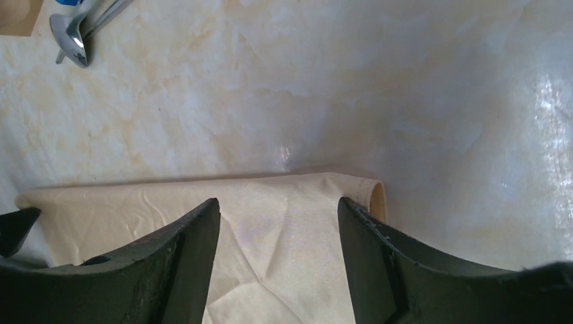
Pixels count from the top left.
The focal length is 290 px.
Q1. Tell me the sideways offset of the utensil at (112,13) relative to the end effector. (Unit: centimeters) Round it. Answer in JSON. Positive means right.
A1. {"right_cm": -12}

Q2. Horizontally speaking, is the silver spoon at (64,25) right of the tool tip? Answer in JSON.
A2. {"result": false}

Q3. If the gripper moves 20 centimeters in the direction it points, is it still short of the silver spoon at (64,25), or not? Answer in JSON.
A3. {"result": false}

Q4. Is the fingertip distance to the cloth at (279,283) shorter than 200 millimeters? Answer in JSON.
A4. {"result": true}

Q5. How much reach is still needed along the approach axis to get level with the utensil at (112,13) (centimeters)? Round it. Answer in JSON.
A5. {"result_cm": 13}

